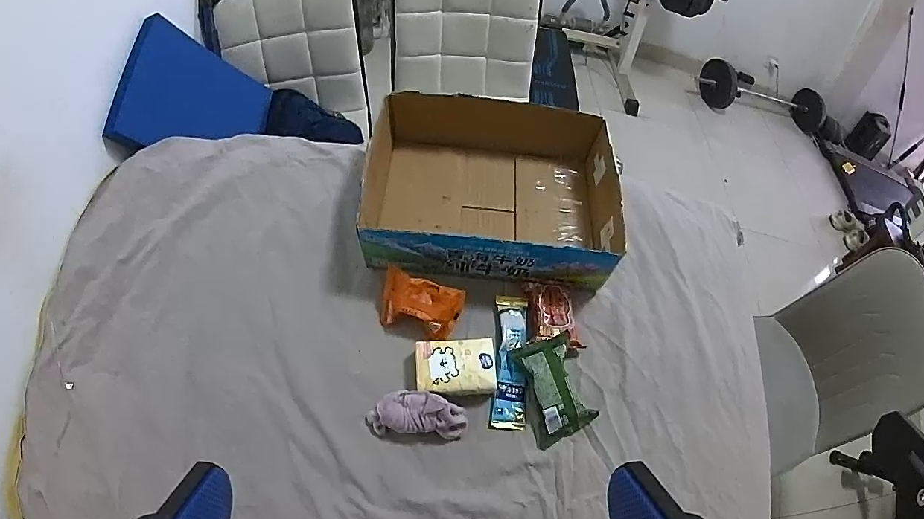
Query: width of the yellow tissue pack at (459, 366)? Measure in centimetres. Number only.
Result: 5.9
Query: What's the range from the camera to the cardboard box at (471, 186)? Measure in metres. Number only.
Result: 0.635
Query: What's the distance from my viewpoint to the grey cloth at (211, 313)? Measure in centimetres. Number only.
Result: 55.6
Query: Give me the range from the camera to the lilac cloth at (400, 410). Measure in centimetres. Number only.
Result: 47.5
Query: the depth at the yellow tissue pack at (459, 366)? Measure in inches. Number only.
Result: 19.3
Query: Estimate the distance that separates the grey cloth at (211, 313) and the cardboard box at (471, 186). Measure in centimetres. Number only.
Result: 40.0
